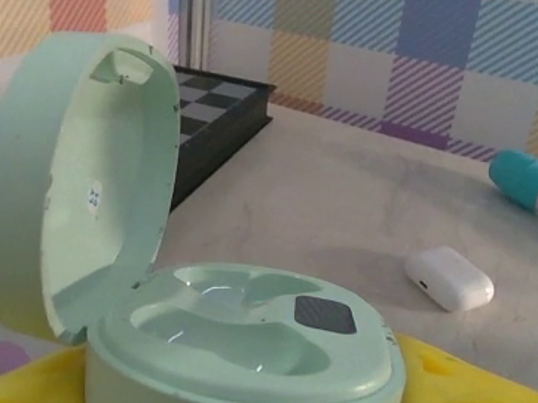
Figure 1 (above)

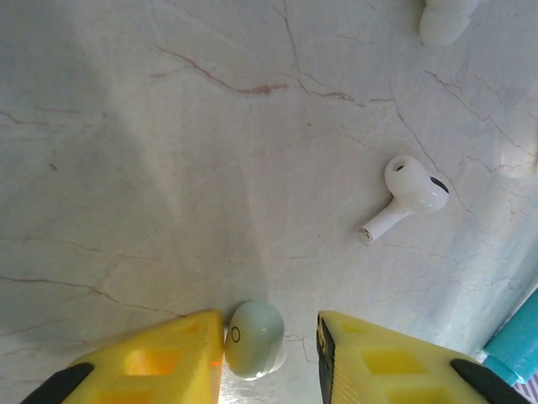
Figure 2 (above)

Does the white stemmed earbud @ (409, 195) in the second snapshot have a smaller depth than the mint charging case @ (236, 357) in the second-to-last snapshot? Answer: No.
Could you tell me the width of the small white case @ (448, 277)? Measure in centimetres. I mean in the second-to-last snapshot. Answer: 5.6 centimeters.
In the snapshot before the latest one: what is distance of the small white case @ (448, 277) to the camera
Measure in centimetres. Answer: 40.3 centimeters.
